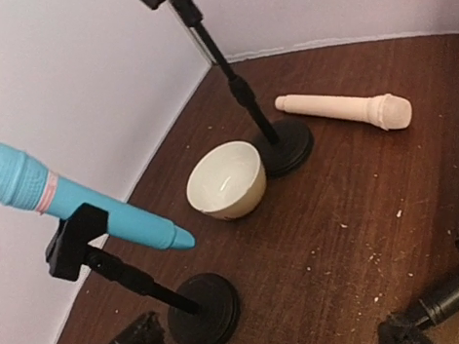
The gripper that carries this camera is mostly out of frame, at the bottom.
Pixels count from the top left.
- How far is the bowl located at (x=225, y=188) from the end effector fingertips?
- It measures 15.8 in.
- Relative to my fingertips, how far to the side is the smooth blue microphone located at (x=4, y=173)?
- 7.4 in to the left or so.
- Question for the scene: gripper goes 8 in ahead in its facing direction — is the cream microphone located at (x=388, y=112) still beyond it?
- Yes.
- In the left-right direction, how far is the cream microphone located at (x=388, y=112) from the fingers?
- 6.1 in to the right or so.
